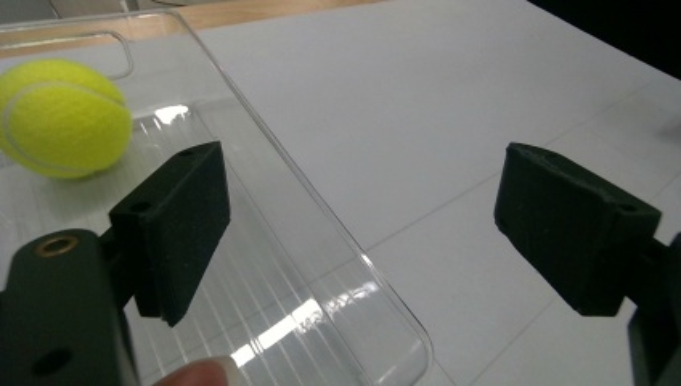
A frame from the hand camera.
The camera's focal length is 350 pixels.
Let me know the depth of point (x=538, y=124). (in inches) 13.7
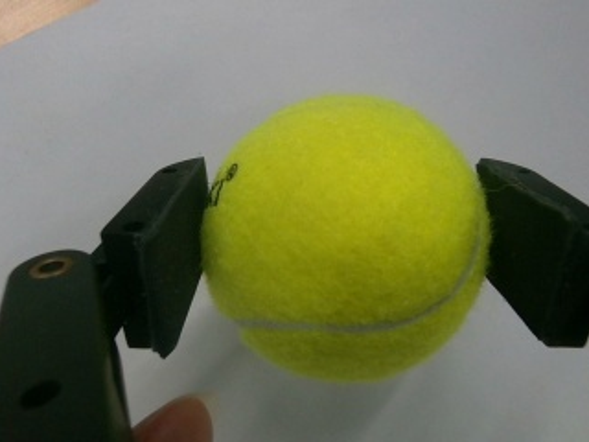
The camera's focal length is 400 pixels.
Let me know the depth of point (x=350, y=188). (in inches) 3.2
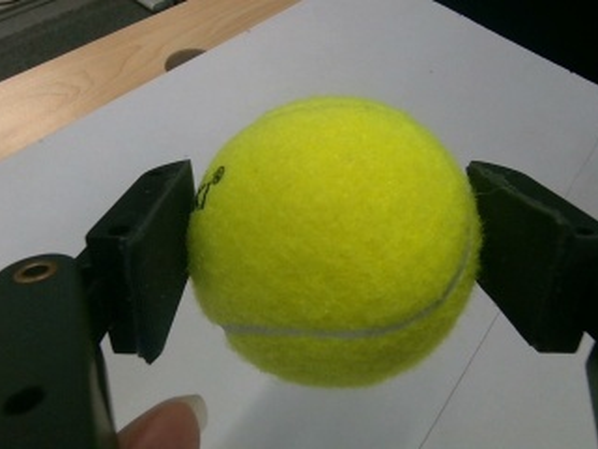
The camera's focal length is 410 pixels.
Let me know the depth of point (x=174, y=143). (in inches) 11.2
